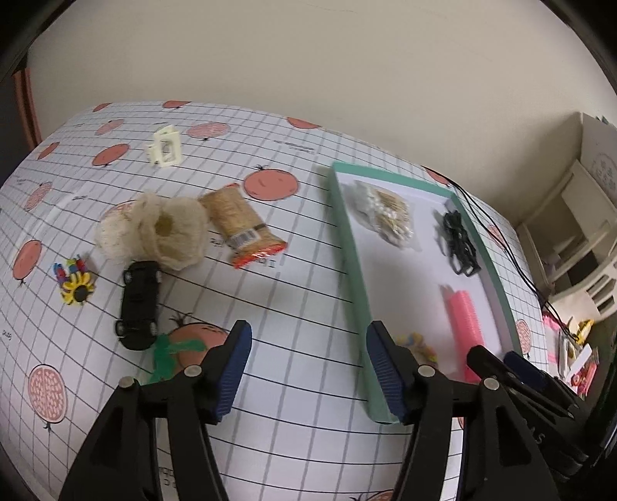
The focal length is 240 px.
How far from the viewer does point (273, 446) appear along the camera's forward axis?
0.444 feet

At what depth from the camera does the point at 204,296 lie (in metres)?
0.185

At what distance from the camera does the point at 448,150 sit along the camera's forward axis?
401mm

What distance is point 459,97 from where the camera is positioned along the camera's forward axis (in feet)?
0.994

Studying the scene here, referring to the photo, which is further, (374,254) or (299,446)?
(374,254)

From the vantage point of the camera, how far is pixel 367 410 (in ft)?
0.538

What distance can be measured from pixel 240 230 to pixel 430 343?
0.699ft

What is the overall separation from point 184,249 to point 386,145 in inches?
17.00

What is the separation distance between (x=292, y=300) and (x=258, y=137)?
272 mm

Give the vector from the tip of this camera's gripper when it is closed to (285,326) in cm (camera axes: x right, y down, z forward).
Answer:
(-1.8, 1.5, 5.9)

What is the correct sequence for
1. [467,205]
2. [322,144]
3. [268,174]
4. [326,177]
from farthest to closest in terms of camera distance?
1. [467,205]
2. [322,144]
3. [326,177]
4. [268,174]

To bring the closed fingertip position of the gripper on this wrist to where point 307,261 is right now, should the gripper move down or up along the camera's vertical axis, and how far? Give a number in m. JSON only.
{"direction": "up", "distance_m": 0.039}

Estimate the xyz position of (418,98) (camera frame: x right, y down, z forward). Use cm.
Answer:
(21.4, -32.3, 33.5)

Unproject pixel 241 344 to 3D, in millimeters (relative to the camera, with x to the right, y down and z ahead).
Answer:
(-29, 35, 98)

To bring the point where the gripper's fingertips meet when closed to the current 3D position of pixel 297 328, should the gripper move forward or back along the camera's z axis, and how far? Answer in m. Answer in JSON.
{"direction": "forward", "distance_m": 0.060}

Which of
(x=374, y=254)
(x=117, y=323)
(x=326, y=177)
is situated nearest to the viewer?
(x=117, y=323)

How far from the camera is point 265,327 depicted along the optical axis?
0.605 ft

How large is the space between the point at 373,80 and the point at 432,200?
0.831ft

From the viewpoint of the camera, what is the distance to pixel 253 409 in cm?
14.8

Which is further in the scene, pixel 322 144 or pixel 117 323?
pixel 322 144

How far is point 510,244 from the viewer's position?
1.222ft

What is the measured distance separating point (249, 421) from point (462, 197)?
1.675ft

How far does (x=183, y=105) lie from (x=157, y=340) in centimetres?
46.9

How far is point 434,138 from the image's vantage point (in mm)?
389

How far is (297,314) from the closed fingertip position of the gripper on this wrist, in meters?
0.067

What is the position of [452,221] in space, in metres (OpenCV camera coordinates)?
(0.209, -0.064, 0.293)

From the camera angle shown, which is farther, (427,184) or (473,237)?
(427,184)
